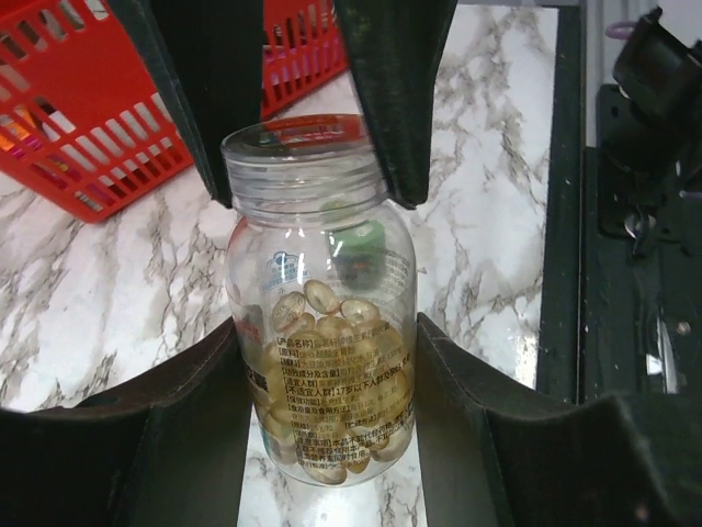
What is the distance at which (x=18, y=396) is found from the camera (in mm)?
393

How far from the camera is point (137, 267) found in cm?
44.5

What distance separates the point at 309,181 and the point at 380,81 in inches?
0.91

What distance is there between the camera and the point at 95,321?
0.420m

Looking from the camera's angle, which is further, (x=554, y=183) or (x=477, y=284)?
(x=554, y=183)

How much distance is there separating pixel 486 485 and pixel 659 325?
384 mm

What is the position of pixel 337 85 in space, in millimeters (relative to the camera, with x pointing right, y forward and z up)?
(-21, 537, 230)

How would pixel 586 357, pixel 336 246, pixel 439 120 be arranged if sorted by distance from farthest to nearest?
pixel 439 120
pixel 586 357
pixel 336 246

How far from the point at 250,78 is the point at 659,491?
11.6 cm

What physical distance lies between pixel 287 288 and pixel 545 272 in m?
0.357

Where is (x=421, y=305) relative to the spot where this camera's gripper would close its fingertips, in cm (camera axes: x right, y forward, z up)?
(6.8, 24.3, -1.5)

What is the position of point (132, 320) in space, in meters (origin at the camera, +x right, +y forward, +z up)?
(-0.217, 0.417, -0.050)

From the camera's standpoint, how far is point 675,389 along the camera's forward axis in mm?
336

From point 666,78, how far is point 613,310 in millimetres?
188

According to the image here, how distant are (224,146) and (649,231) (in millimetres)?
426

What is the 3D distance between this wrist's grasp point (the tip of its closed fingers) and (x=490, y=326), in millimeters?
262

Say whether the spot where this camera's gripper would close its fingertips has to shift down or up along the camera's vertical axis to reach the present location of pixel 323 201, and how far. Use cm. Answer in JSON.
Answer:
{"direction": "up", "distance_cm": 3.3}

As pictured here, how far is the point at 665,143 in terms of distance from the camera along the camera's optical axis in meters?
0.381

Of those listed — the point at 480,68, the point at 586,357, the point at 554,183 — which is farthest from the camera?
the point at 480,68

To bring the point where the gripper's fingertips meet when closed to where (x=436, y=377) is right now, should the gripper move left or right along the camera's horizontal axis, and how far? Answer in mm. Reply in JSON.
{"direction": "right", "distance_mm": 25}

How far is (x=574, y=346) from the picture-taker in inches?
14.45

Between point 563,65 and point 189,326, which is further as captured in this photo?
point 563,65

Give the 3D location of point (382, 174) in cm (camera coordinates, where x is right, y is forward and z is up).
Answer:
(0.6, 9.1, 2.0)

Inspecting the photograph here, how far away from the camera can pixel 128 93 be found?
1.246 feet

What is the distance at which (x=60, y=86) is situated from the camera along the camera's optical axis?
0.340 metres

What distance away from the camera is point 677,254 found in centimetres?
38.6

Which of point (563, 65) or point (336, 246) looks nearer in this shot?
point (336, 246)
